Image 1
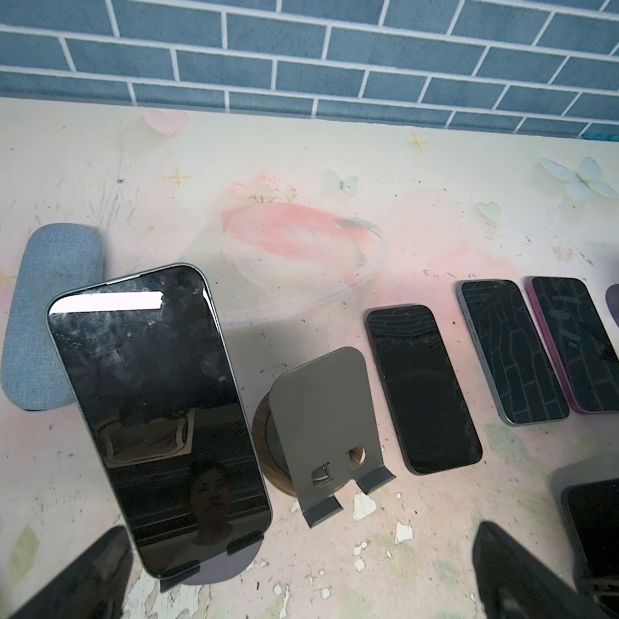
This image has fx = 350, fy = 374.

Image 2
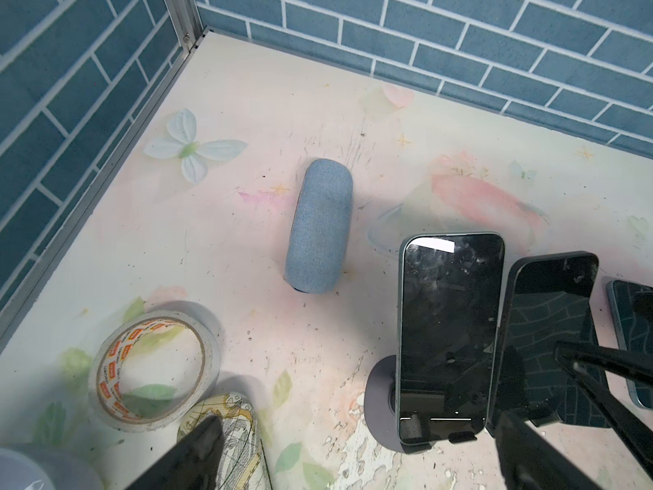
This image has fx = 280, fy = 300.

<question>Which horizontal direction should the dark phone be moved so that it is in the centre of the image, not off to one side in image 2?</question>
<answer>left</answer>
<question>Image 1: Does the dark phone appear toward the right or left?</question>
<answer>left</answer>
